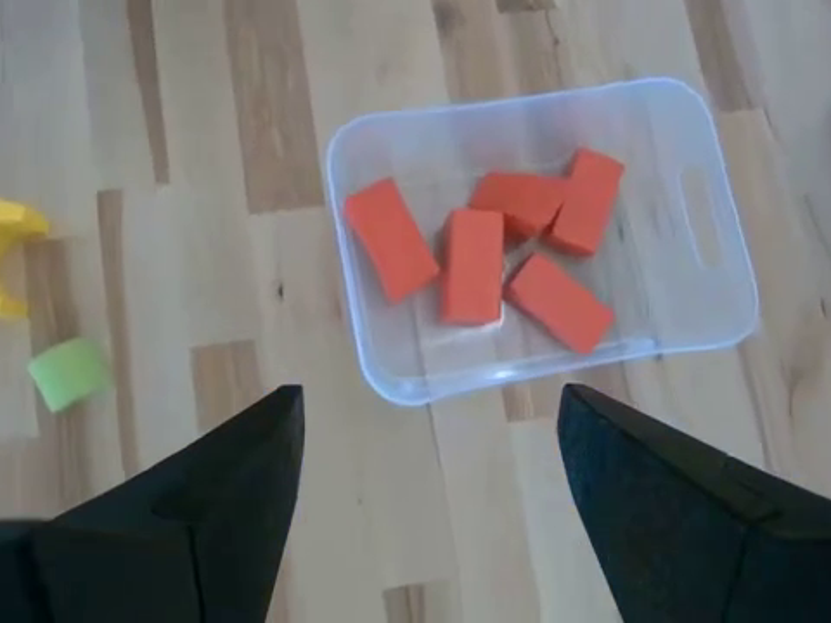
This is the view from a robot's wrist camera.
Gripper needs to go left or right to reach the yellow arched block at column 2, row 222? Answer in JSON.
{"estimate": "left"}
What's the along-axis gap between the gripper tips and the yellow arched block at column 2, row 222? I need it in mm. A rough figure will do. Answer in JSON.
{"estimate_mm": 199}
